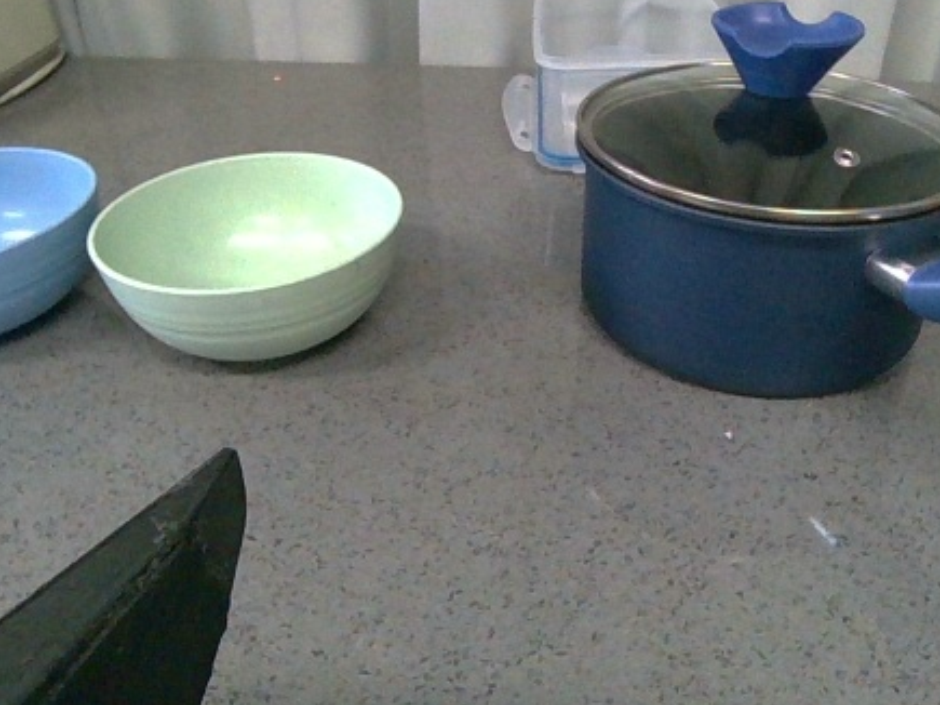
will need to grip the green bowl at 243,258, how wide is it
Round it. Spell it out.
twelve centimetres
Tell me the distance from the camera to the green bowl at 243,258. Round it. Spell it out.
forty-three centimetres
